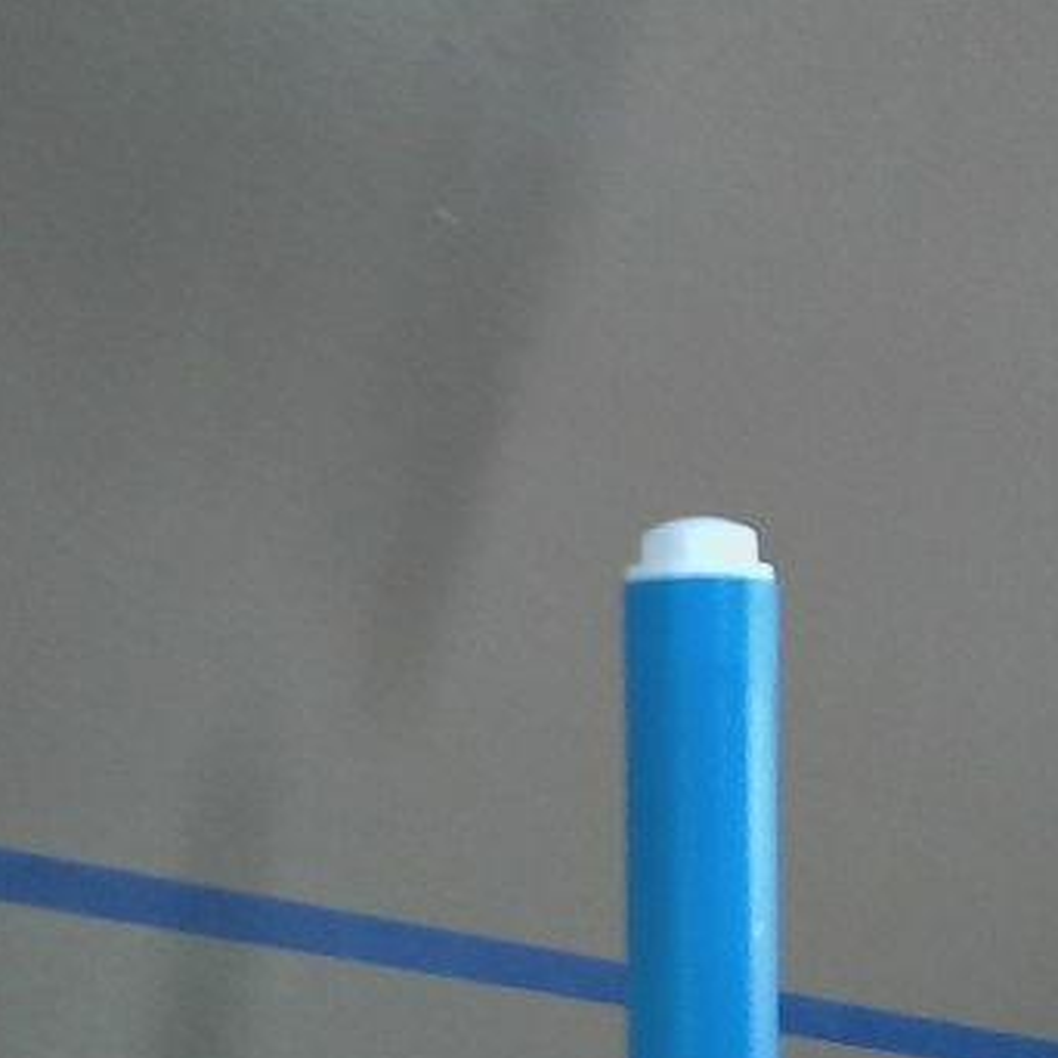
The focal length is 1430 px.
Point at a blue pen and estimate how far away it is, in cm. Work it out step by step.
Pixel: (703, 583)
Endpoints: (628, 961), (773, 960)
Apparent size = √((773 - 628)² + (961 - 960)²) = 145 px
Physical size ≈ 1.3 cm
Distance = focal length · physical size / apparent size = 1430 · 1.3 / 145 = 12.8 cm
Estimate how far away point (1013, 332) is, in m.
0.299
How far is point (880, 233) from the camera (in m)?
0.286
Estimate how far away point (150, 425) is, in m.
0.251
